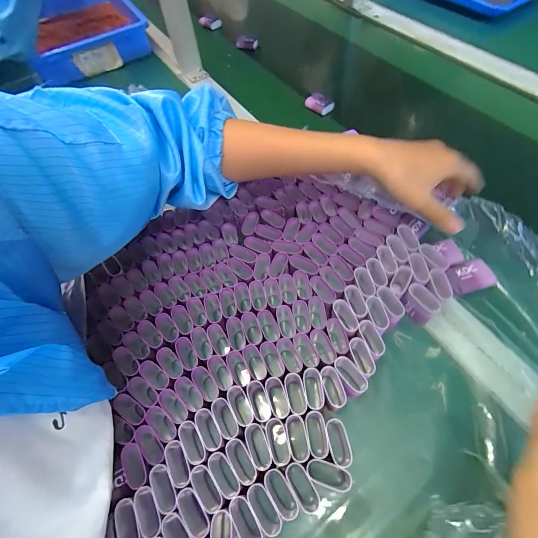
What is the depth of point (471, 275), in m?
0.342
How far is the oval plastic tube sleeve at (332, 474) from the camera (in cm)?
25.2
